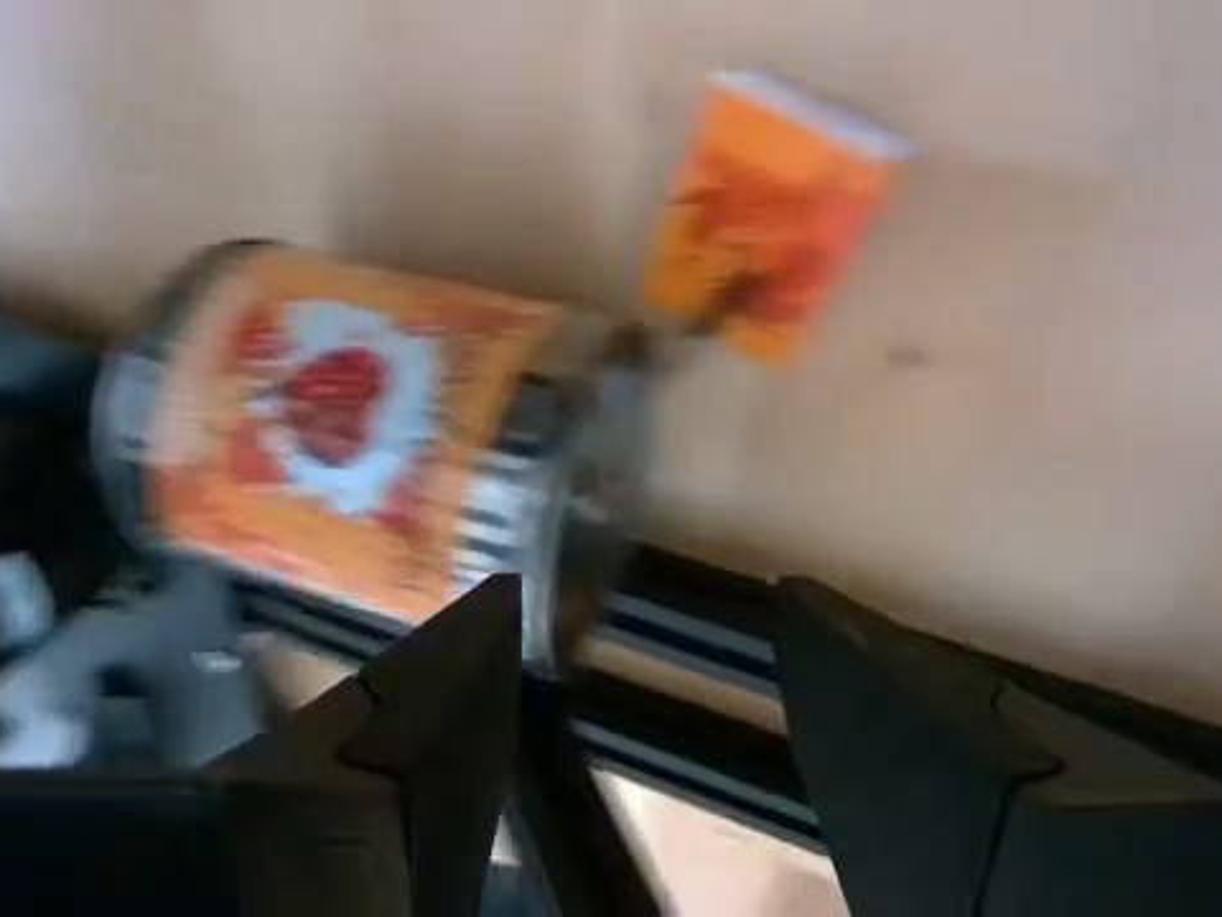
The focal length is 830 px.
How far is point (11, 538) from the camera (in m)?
0.228
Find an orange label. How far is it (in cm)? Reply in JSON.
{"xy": [347, 436], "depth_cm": 14.5}
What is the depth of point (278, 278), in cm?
16.0
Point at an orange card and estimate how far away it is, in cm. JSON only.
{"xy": [770, 207], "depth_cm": 16.2}
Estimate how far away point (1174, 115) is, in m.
0.133
